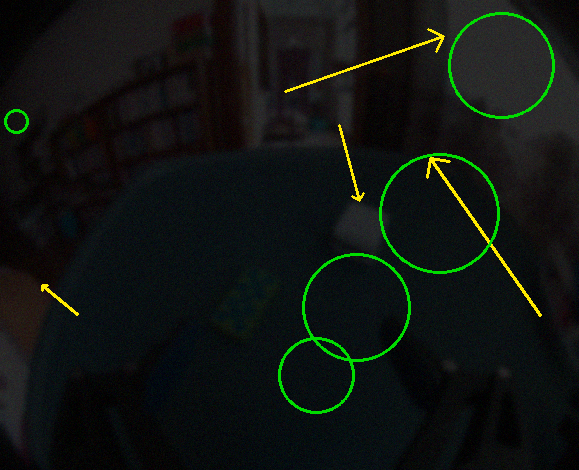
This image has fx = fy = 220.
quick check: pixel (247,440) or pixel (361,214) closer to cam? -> Pixel (247,440).
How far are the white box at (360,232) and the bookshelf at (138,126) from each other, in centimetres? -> 154.9 cm.
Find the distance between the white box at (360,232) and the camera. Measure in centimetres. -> 19.9 cm.
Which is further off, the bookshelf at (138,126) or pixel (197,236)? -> The bookshelf at (138,126).
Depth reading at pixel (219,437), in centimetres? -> 10.4 cm.
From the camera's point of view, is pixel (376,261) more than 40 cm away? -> No.
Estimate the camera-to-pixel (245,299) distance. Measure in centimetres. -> 16.6 cm.
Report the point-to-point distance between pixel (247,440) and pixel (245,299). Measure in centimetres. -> 10.6 cm.
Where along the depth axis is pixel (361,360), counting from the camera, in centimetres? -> 14.4 cm.
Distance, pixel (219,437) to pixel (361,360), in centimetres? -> 11.5 cm.
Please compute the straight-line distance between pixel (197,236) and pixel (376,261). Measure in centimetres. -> 19.7 cm.
